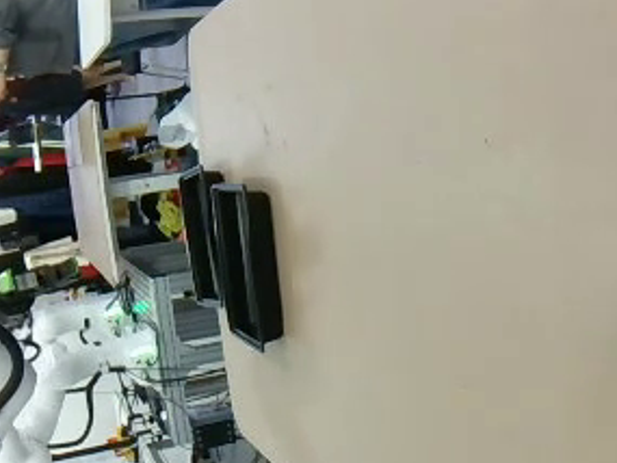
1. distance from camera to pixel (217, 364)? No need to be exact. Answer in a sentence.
I'd estimate 2800 mm.
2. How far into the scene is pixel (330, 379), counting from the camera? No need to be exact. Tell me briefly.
Roughly 757 mm.
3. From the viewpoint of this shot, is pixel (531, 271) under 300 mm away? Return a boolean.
False
